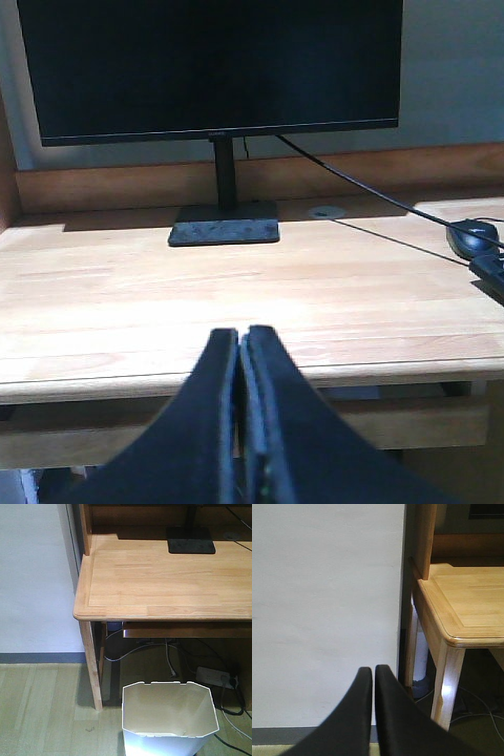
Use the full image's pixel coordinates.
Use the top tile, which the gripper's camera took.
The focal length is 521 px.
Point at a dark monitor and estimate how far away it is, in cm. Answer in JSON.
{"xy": [209, 64], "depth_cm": 76.5}
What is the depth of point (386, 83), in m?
0.760
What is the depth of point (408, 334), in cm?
54.3
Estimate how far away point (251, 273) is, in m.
0.701
